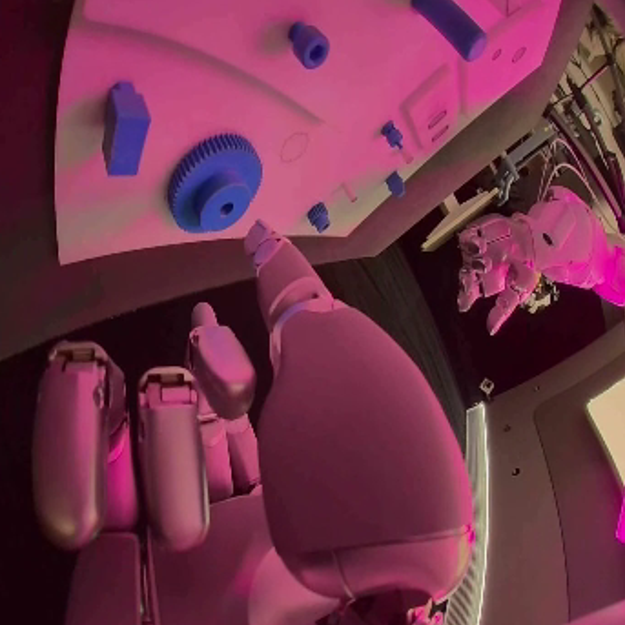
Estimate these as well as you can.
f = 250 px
How far away from the viewer does the spot at (246, 219) sit? (Unit: centimeters) Tell me briefly. Answer: Somewhere near 20 centimetres.
Answer this for the image: the spot at (82, 212) closer to the camera than the spot at (250, 199)? True or false? Answer: true
How far is the spot at (361, 93) from where the picture was taken? (Unit: centimeters) Tell me briefly. Answer: Maybe 15 centimetres.
Camera distance of the spot at (314, 157)? (Unit: centimeters) Tell me briefly. Answer: Maybe 19 centimetres.
depth from camera for the spot at (469, 239)
(Unit: centimeters) Tell me briefly. Answer: Approximately 28 centimetres.
Need depth of the spot at (372, 223) from the camera. (Unit: centimeters) Tell me briefly. Answer: Close to 46 centimetres.
